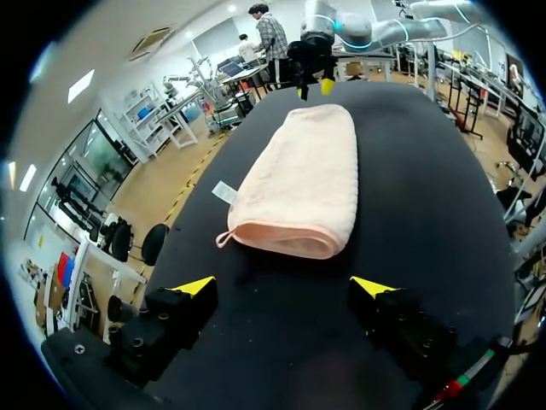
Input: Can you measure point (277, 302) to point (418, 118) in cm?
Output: Roughly 53.5cm
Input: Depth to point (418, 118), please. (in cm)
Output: Roughly 32.8cm
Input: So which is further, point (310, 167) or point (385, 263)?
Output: Point (310, 167)
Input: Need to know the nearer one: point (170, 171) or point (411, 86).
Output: Point (411, 86)
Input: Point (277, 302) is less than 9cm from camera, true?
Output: No
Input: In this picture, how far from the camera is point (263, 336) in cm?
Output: Roughly 18.6cm
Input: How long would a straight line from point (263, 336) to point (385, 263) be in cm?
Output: Roughly 17.7cm
